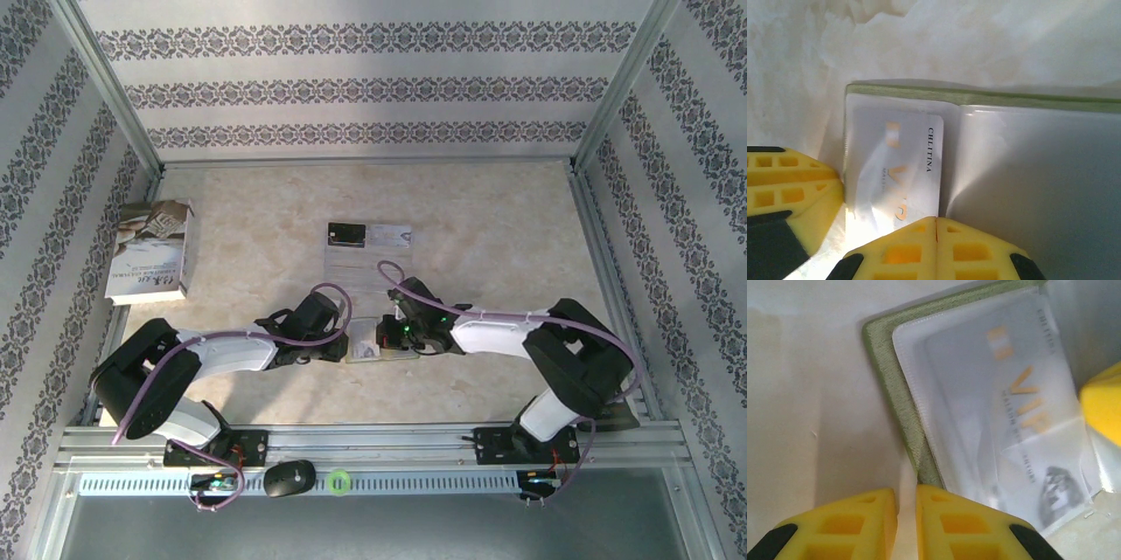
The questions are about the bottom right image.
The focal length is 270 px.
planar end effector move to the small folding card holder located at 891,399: 0.4cm to the left, 3.2cm up
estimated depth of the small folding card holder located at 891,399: 9.1cm
